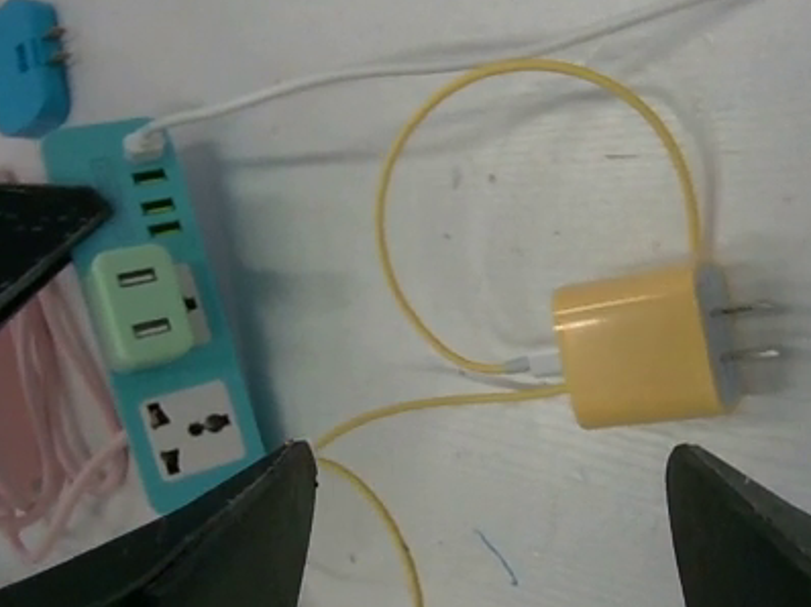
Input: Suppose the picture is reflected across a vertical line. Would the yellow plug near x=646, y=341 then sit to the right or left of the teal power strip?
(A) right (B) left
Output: (B) left
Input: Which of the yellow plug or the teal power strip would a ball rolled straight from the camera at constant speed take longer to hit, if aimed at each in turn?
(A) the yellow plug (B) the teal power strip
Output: (B) the teal power strip
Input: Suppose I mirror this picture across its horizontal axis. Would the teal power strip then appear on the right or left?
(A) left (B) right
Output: (A) left
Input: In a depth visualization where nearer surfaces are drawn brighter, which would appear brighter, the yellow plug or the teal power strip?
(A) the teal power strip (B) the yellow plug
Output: (B) the yellow plug
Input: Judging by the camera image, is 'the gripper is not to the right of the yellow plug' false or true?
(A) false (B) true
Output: (B) true
